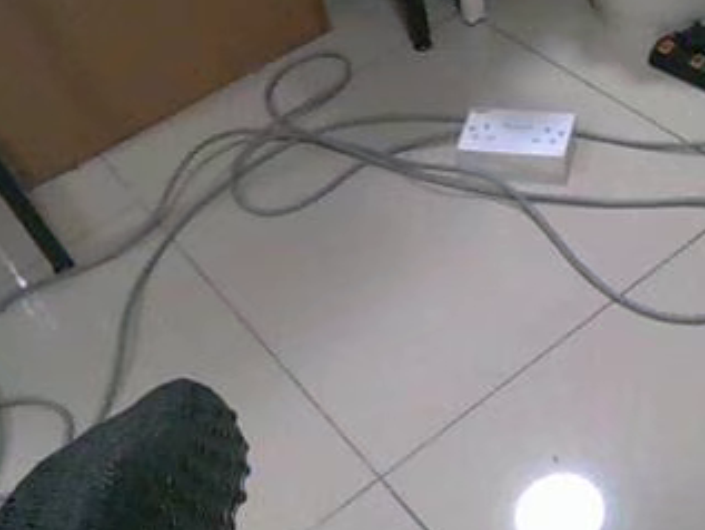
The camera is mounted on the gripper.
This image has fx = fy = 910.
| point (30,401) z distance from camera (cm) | 103.9 |
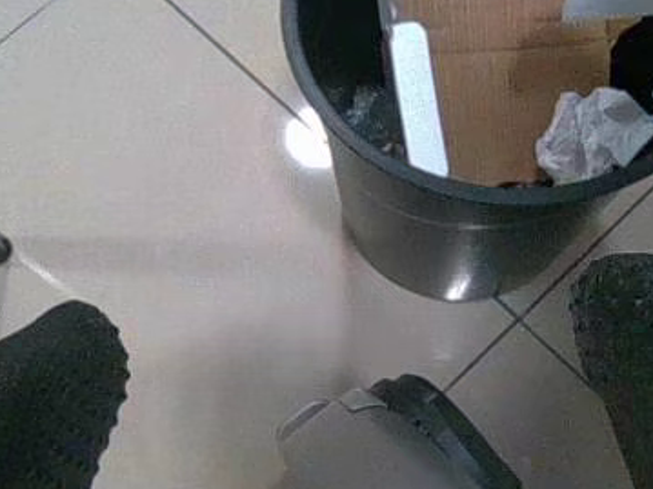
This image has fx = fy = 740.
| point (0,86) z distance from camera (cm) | 74.5 |
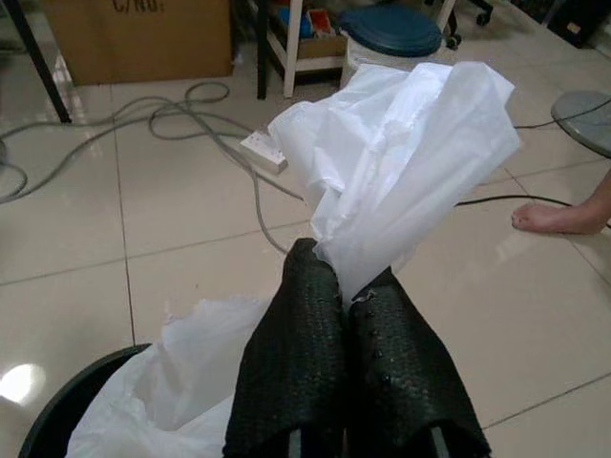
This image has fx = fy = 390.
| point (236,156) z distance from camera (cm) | 108.8 |
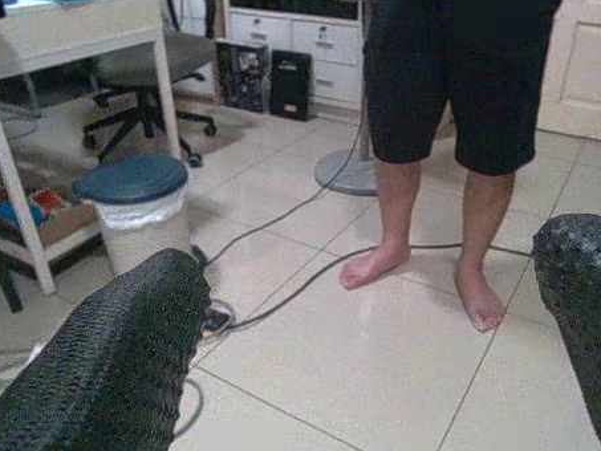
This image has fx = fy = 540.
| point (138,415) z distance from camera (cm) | 7.6 |
